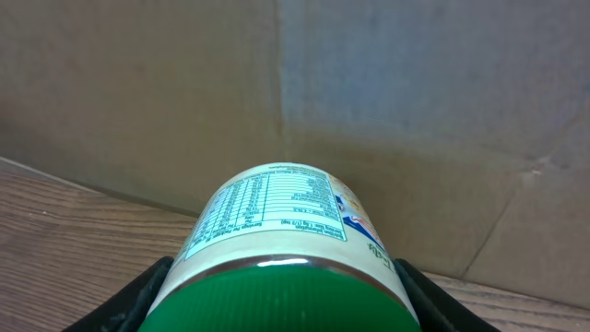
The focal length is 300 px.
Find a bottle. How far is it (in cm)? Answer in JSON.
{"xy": [281, 267], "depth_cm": 6.4}
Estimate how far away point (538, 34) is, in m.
0.122
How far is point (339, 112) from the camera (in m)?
0.174
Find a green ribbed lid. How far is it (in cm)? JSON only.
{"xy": [289, 298], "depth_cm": 5.8}
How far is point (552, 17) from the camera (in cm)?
11.7
